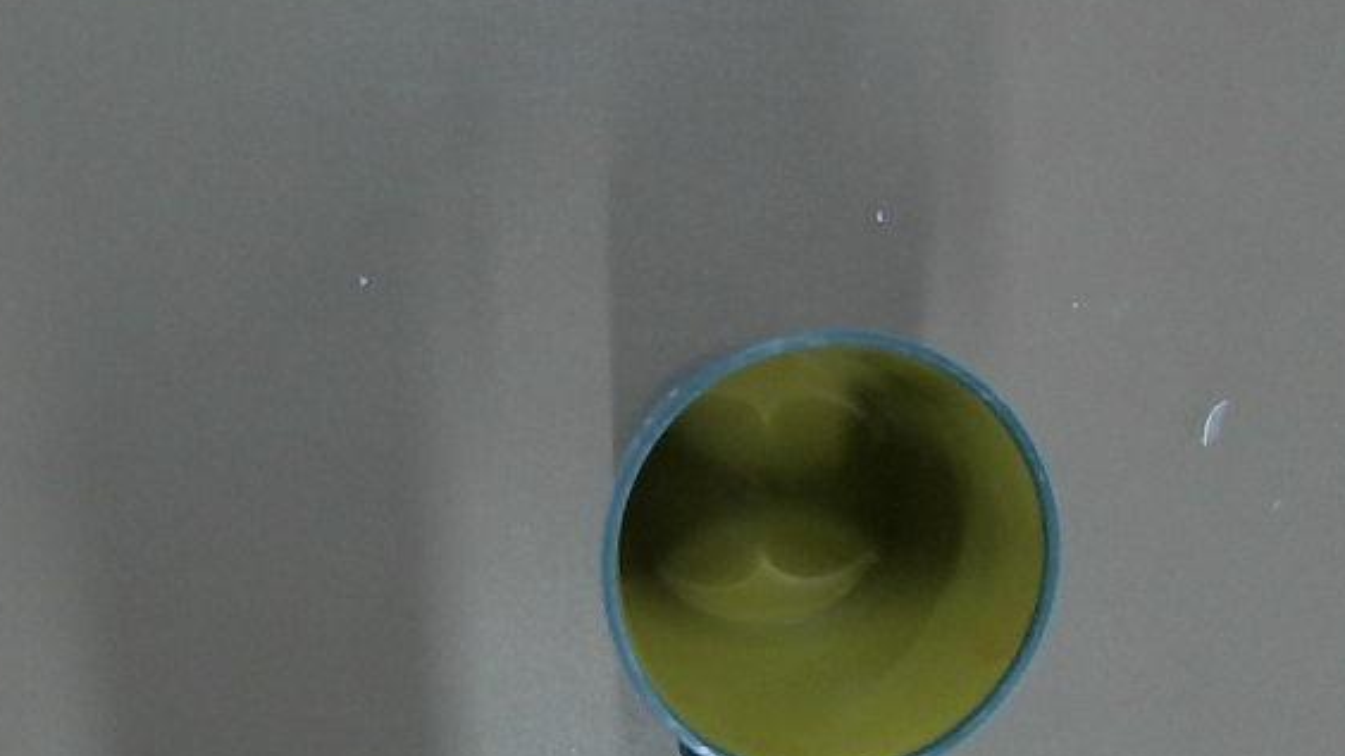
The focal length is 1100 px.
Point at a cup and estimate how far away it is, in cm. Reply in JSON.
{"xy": [831, 549], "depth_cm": 29.5}
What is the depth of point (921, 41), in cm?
28.1
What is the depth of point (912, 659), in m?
0.237
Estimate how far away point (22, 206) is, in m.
0.285
